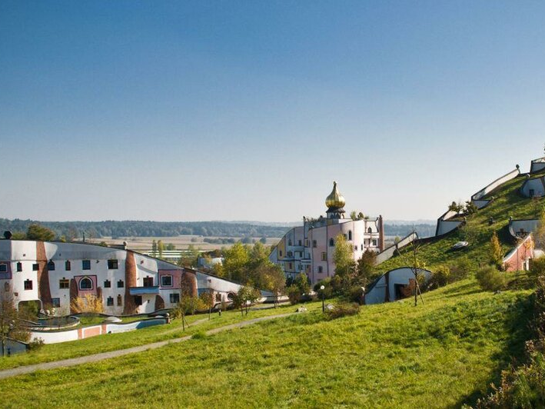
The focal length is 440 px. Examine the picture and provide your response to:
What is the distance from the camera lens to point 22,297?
48968 millimetres

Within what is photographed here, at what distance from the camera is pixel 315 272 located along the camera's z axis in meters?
60.2

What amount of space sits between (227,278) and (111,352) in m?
35.4

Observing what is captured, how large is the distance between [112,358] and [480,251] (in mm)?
33662

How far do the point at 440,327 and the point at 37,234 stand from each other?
6993 cm

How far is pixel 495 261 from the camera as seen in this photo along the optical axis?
1236 inches

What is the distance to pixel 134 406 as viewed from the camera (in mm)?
12275

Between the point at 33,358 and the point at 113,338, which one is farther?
the point at 113,338

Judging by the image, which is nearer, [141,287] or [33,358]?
[33,358]

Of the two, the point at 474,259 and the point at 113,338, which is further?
the point at 474,259

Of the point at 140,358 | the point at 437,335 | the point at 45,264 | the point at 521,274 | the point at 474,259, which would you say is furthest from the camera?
the point at 45,264

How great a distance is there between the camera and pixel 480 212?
5308 cm

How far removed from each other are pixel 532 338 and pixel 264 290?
40.7 meters

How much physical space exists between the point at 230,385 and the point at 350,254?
1657 inches

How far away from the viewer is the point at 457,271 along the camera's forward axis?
33.7m

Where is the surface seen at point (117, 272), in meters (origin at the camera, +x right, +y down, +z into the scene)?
(-17.42, 7.73, 51.70)

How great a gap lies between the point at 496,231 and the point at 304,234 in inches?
1128

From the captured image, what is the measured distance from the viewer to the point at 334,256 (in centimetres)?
5397

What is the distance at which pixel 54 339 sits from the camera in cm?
3210

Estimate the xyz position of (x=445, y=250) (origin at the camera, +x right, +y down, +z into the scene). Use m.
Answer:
(17.77, 4.71, 44.53)

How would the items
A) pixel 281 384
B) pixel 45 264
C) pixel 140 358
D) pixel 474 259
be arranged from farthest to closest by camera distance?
1. pixel 45 264
2. pixel 474 259
3. pixel 140 358
4. pixel 281 384

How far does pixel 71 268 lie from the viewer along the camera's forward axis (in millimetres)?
51069

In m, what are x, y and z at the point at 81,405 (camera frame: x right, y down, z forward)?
(-5.40, 5.72, 13.04)
